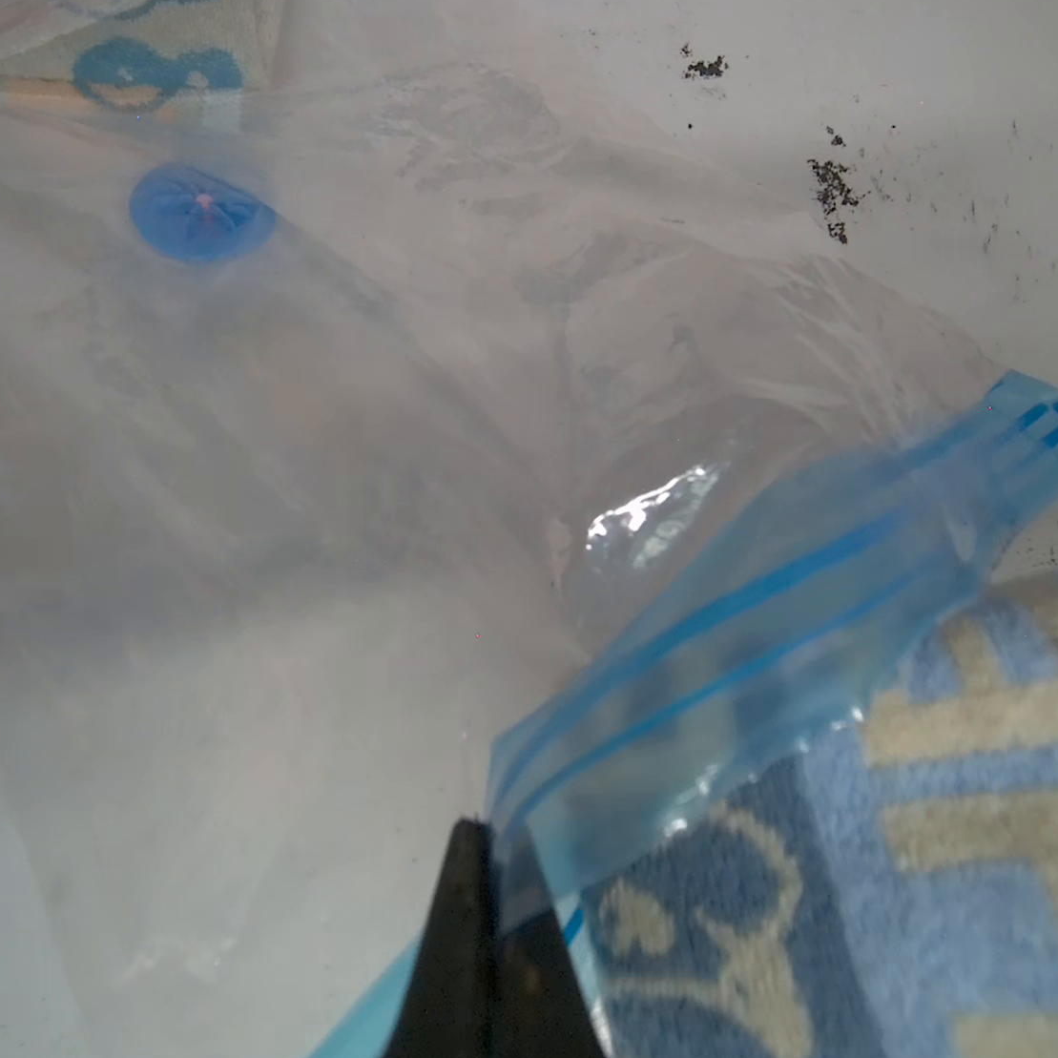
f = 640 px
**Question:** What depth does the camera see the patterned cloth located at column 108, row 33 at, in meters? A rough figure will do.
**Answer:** 0.28 m.

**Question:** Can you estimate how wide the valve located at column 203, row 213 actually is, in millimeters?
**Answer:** 38 mm.

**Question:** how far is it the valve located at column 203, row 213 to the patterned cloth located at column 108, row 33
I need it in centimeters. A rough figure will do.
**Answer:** 9 cm.

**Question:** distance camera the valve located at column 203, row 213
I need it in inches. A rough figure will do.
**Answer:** 10 in.

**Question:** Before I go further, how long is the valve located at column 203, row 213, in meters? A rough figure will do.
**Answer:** 0.05 m.

